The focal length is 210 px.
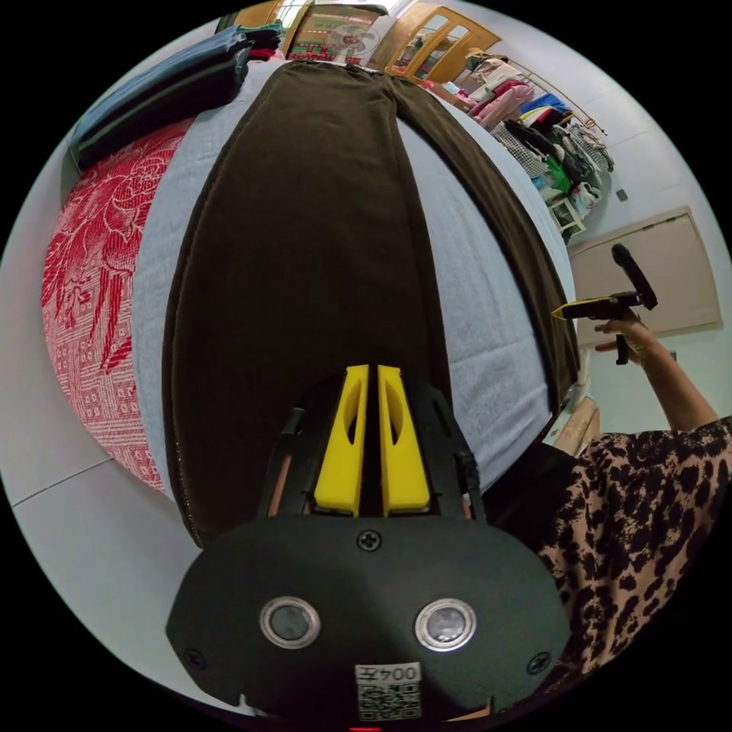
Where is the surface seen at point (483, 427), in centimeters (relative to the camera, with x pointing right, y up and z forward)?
(13.9, -6.6, 23.4)

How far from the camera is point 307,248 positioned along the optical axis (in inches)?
6.65

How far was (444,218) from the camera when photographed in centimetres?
24.1

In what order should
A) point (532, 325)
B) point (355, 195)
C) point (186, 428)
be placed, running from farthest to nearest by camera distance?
point (532, 325), point (355, 195), point (186, 428)

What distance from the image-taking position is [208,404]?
0.437 feet

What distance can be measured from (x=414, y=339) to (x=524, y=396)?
21.7cm

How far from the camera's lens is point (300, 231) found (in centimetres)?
16.7

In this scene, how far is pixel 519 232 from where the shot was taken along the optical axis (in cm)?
31.7

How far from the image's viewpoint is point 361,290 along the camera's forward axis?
0.184 metres

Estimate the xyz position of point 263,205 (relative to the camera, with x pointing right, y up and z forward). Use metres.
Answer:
(-0.102, 0.161, 0.155)

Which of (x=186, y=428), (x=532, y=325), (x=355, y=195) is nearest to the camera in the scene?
(x=186, y=428)

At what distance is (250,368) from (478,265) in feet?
0.993

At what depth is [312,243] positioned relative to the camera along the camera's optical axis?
0.560 feet

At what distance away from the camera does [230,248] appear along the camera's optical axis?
0.473ft

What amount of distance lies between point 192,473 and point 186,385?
0.224 ft

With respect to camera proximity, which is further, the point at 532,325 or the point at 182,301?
the point at 532,325

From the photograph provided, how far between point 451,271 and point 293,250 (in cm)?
18.0

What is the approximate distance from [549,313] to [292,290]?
43.3cm

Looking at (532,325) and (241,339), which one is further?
(532,325)

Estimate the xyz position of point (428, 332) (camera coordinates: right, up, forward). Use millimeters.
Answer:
(60, 40, 207)

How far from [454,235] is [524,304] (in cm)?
17.0

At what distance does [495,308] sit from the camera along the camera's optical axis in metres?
0.260

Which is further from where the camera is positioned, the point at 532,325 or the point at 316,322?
the point at 532,325
